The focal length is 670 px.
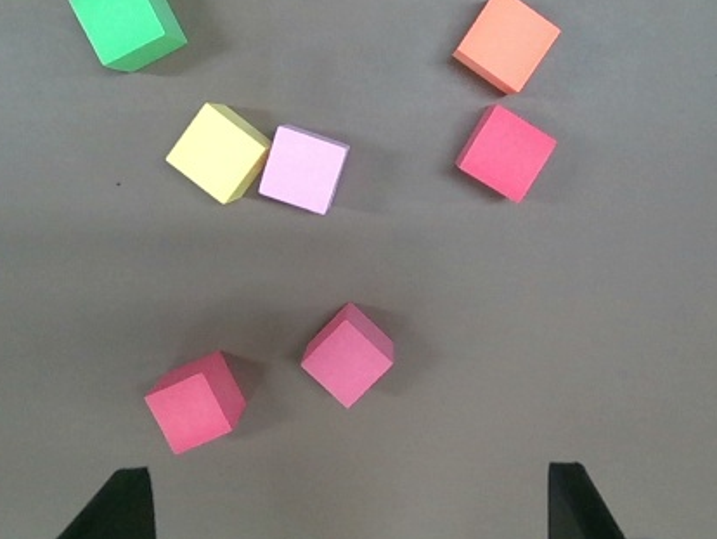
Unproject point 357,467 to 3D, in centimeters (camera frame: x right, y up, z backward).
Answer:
(0.0, -19.6, -67.9)

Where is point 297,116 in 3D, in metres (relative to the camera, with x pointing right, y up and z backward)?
(-0.056, 0.140, -0.613)

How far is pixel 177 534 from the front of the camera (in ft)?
2.326

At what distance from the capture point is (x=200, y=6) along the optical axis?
23.54 inches

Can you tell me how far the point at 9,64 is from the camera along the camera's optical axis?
619 mm

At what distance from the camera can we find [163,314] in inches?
25.98

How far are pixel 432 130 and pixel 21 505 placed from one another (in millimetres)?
559

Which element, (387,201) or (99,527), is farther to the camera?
(387,201)

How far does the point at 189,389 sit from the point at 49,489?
222 millimetres

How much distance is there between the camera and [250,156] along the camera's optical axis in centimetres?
56.2

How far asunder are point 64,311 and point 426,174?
37.2 cm

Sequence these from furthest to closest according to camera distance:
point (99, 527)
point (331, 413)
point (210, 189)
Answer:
1. point (331, 413)
2. point (210, 189)
3. point (99, 527)

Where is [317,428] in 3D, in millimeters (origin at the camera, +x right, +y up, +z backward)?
(-39, -157, -674)

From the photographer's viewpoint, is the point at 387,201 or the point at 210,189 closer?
the point at 210,189

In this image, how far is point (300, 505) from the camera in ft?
2.273

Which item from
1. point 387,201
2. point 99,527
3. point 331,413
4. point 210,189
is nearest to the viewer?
point 99,527

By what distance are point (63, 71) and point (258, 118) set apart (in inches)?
7.26

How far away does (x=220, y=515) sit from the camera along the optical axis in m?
0.701

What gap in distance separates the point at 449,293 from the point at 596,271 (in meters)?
0.140

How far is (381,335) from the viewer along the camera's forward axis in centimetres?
63.5

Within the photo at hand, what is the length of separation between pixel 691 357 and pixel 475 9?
388 millimetres

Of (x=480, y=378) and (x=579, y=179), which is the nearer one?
(x=579, y=179)

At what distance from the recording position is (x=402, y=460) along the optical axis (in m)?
0.674
